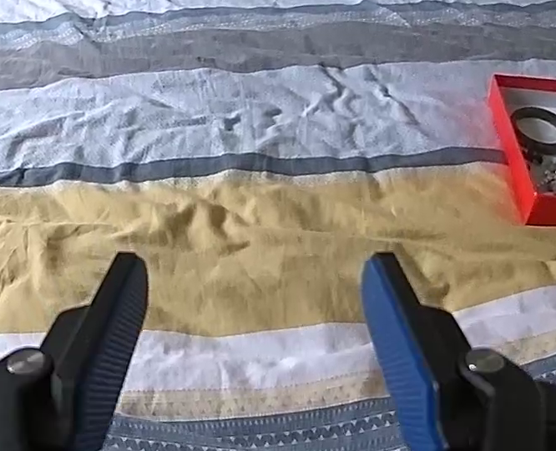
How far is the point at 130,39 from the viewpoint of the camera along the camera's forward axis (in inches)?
27.28

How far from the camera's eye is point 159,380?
30.5cm

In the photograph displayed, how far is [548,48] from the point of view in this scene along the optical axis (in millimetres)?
657

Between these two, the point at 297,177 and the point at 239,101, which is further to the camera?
the point at 239,101

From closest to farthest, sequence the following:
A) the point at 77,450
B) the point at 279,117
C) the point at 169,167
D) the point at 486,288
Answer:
the point at 77,450
the point at 486,288
the point at 169,167
the point at 279,117

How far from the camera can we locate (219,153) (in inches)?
19.01

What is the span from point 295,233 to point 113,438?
0.694 feet

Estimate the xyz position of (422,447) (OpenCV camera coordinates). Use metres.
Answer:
(0.023, 0.037, 0.077)

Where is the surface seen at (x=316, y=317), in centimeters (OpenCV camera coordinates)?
(2.7, 6.4, 34.9)

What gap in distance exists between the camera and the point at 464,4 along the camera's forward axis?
80.4 centimetres

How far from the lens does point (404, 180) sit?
46.2cm

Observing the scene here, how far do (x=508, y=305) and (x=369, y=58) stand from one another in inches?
15.55

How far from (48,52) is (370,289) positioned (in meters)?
0.71

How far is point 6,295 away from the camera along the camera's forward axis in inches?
14.07

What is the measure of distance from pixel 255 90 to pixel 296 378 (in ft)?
1.21

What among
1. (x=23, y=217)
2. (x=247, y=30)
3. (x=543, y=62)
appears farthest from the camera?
(x=247, y=30)

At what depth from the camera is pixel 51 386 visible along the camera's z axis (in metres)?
0.08

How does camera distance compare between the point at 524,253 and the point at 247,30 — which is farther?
the point at 247,30

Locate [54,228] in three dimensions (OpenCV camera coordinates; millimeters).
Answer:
(-184, 7, 399)

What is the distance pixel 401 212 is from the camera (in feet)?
1.43

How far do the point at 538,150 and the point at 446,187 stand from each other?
130mm

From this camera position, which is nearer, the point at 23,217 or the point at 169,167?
the point at 23,217

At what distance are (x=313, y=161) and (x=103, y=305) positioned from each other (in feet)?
1.30
